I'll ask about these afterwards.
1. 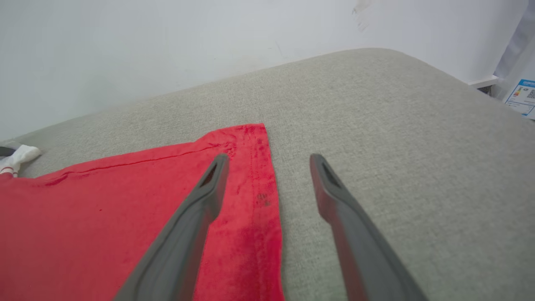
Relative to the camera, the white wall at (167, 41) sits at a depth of 0.46 m.
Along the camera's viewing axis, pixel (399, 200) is 0.13 m out.
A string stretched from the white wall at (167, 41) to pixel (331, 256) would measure 0.53 m.
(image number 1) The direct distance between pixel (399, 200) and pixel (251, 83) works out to 0.24 m.
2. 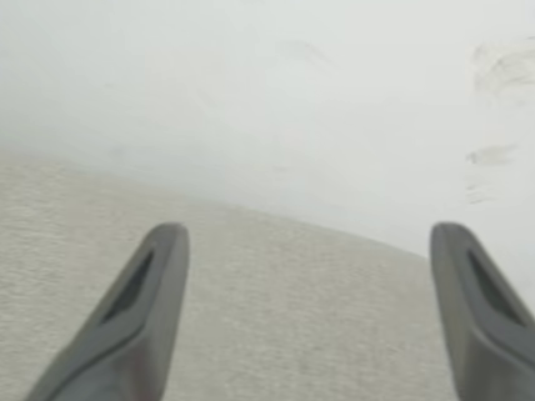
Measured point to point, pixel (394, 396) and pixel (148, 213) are 0.19 m apart.
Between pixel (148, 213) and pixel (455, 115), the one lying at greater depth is pixel (455, 115).
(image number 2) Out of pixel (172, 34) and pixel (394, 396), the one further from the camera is pixel (172, 34).
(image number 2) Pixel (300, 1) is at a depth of 0.52 m.
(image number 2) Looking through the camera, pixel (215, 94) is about 0.57 m away.
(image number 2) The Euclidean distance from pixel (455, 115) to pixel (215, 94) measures 0.23 m.
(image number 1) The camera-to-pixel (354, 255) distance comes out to 0.06 m.
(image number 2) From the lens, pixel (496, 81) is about 0.56 m away.
